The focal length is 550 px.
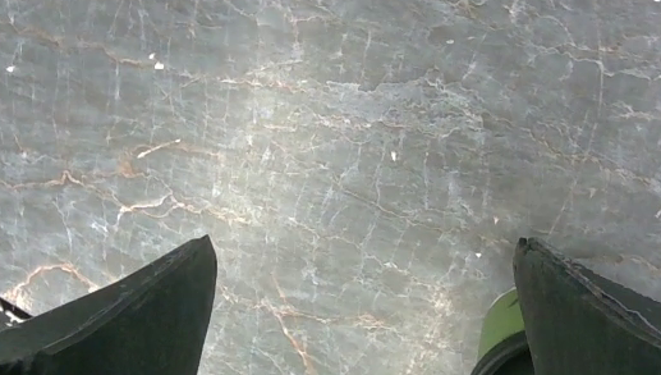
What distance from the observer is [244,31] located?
348mm

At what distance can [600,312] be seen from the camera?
0.090 metres

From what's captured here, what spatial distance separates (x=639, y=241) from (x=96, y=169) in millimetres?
351

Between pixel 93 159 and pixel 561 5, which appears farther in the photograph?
pixel 93 159

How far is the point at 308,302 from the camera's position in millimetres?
366

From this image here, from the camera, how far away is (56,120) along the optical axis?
15.31 inches

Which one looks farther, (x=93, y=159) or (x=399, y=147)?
(x=93, y=159)

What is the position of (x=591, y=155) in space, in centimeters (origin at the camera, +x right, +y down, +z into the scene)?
(15.2, -1.9, 31.1)

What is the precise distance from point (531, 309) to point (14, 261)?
0.397 meters

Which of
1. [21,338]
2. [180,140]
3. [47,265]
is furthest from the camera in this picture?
[47,265]

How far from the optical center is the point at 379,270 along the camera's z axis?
35.1 cm

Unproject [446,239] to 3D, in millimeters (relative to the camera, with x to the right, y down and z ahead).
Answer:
(73, 32, 338)

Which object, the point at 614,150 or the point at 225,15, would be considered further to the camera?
the point at 225,15

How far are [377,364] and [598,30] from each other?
245 millimetres

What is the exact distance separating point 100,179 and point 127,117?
0.048 metres

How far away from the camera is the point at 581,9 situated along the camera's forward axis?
0.300 metres

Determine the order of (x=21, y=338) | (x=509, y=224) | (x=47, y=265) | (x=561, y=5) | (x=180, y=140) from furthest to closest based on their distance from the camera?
(x=47, y=265) → (x=180, y=140) → (x=509, y=224) → (x=561, y=5) → (x=21, y=338)

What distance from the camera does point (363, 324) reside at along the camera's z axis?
35.9 cm

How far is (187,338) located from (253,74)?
0.247 m

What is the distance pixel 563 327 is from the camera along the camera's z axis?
0.354 ft

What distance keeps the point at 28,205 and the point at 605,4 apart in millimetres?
398

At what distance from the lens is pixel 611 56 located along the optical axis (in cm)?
30.0

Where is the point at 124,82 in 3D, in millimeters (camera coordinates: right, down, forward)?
(-134, -69, 373)
